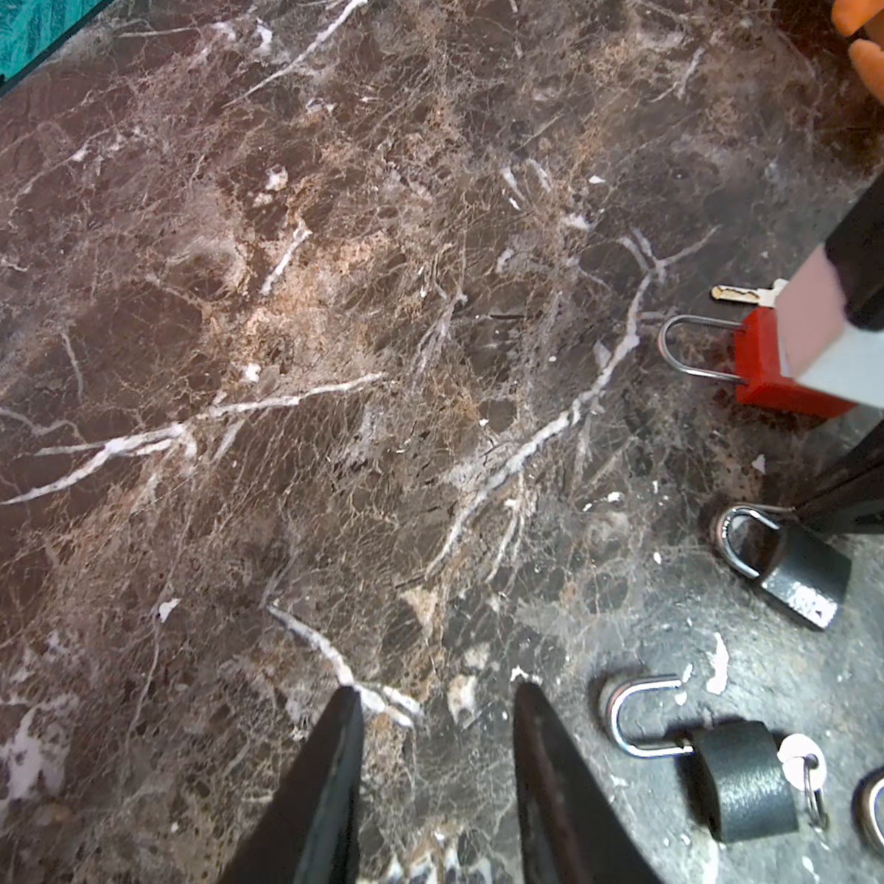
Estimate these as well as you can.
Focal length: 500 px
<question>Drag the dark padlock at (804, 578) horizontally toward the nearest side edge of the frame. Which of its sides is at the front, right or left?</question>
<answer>right</answer>
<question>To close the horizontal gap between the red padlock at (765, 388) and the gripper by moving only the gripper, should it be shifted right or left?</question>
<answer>right</answer>
